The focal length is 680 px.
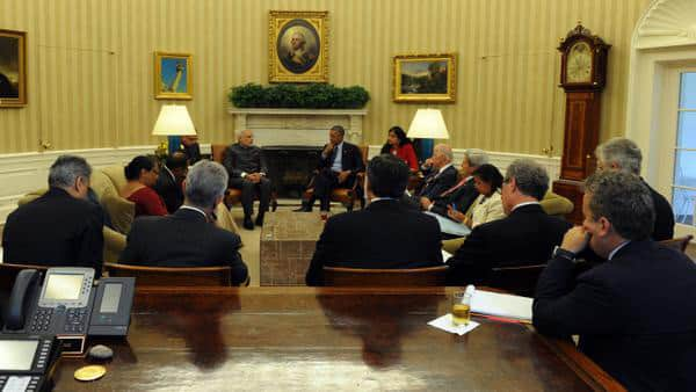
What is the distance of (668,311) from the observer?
2123mm

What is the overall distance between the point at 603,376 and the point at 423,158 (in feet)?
27.1

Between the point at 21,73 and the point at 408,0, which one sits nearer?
the point at 21,73

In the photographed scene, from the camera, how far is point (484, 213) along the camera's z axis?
17.0 ft

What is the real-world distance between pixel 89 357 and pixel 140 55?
9319mm

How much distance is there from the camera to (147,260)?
3143mm

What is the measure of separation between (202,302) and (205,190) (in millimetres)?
846

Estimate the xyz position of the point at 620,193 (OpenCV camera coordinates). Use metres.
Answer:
(0.93, -0.01, 2.31)

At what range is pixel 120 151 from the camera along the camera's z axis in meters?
10.4

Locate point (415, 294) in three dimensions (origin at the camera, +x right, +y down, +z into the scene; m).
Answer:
(0.28, 0.40, 2.76)

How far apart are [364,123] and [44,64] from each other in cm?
486

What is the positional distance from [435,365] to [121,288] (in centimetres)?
109

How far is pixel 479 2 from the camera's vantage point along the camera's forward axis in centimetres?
1041

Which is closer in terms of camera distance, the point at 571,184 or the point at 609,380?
the point at 609,380

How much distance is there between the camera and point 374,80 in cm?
1109

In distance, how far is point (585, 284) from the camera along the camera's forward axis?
2193 mm

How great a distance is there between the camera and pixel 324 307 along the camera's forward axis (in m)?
2.55

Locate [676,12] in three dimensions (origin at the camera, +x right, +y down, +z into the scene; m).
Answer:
(3.83, -2.14, 7.88)

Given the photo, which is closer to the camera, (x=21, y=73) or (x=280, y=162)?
(x=21, y=73)

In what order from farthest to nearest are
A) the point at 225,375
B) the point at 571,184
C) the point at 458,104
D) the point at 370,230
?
the point at 458,104 → the point at 571,184 → the point at 370,230 → the point at 225,375

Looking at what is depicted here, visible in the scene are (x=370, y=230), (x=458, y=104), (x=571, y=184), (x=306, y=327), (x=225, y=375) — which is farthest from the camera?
(x=458, y=104)

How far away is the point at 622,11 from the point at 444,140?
10.6ft

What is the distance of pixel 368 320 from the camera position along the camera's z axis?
94.3 inches
